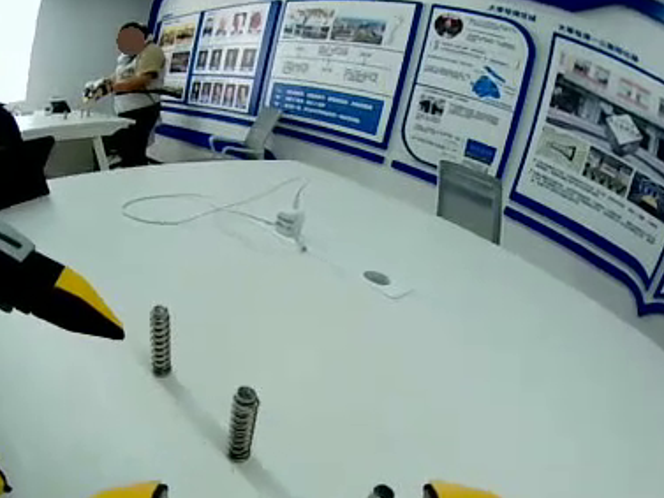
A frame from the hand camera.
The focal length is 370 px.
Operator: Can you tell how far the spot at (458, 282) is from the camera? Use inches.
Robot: 24.1
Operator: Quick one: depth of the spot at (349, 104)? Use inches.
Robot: 98.0
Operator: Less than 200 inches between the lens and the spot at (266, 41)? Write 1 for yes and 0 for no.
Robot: 1
